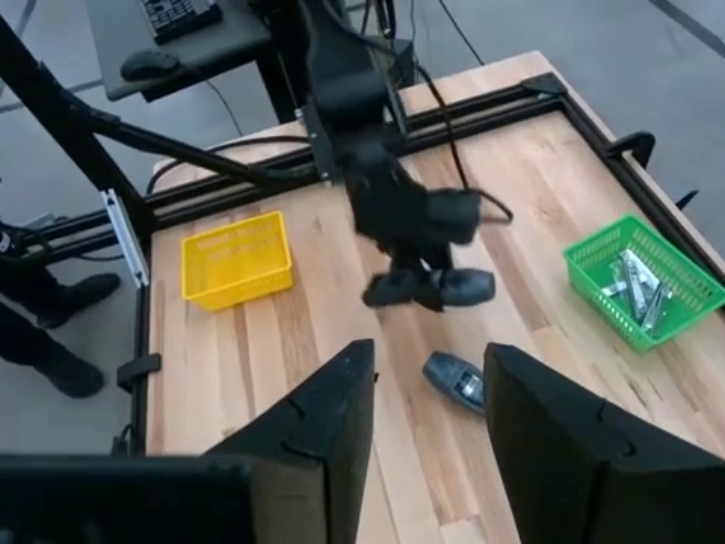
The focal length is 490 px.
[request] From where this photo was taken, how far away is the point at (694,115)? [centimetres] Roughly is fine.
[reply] 205 cm.
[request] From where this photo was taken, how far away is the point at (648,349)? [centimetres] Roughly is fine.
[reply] 56 cm.
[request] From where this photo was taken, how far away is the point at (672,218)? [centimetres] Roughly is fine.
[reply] 65 cm.
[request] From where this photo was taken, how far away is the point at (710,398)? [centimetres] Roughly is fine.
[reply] 51 cm.
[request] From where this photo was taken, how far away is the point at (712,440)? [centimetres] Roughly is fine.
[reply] 49 cm.
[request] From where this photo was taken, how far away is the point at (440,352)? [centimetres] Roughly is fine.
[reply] 58 cm.
